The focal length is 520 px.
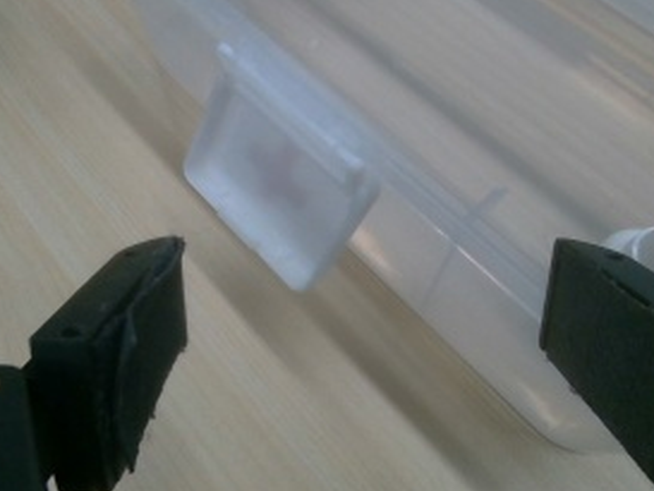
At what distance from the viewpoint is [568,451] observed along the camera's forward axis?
207 mm

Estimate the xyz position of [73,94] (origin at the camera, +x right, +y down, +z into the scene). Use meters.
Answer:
(-0.135, -0.080, 0.271)

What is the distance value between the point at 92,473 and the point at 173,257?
0.118ft

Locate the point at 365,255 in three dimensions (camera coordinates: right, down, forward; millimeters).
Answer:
(17, 4, 236)

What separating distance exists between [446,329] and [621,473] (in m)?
0.084

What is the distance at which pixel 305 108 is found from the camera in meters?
0.151

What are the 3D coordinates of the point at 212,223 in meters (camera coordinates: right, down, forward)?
(-0.054, -0.010, 0.243)

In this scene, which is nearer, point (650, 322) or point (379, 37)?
point (650, 322)

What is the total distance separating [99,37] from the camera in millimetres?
286

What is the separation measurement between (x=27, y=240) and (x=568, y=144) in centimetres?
26.5

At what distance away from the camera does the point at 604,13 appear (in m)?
0.288

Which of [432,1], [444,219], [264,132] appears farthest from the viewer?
[432,1]

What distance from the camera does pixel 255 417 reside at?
0.211 meters

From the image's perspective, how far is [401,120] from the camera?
26.3 cm

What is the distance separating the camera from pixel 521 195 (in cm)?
24.8

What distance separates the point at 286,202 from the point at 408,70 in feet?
0.456

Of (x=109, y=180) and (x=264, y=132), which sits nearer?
(x=264, y=132)

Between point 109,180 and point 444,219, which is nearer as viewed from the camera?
point 444,219

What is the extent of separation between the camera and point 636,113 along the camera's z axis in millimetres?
264

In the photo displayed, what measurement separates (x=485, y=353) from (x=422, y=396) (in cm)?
3.1

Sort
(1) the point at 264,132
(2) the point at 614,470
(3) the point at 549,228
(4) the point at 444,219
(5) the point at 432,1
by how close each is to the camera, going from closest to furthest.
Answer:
1. (4) the point at 444,219
2. (1) the point at 264,132
3. (2) the point at 614,470
4. (3) the point at 549,228
5. (5) the point at 432,1

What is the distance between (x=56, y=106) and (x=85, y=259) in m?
0.092

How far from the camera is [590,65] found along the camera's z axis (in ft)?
0.903
